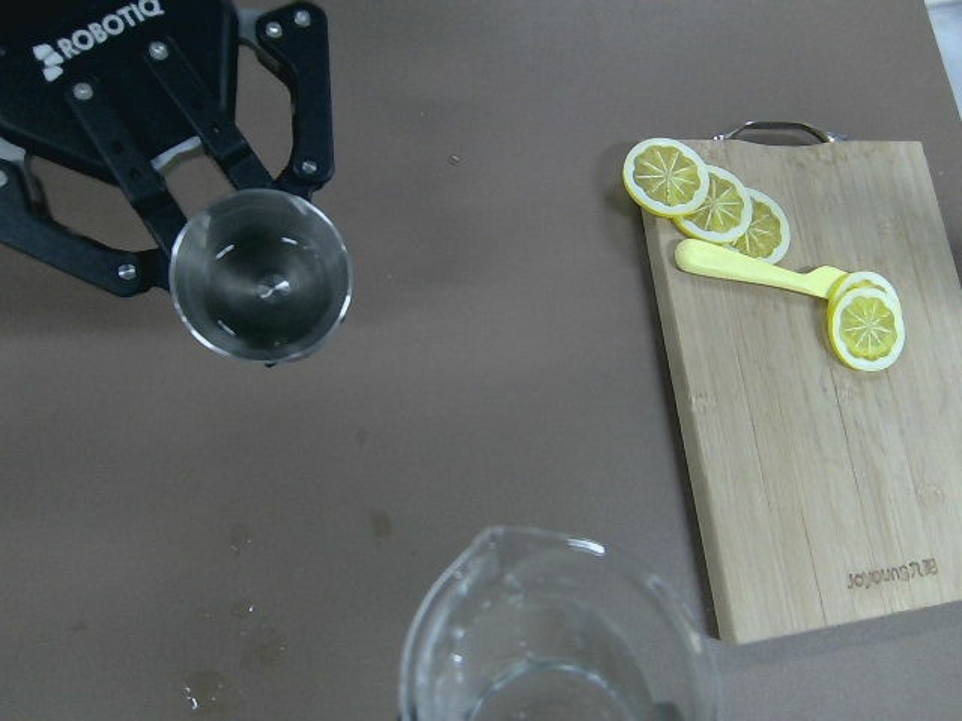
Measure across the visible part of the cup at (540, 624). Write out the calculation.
True span ≈ 16.7 cm
Edges: (412, 624), (692, 624)
Apparent span = 692 - 412 = 280 px
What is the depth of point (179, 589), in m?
0.36
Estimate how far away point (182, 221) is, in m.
0.22
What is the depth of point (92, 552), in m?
0.36
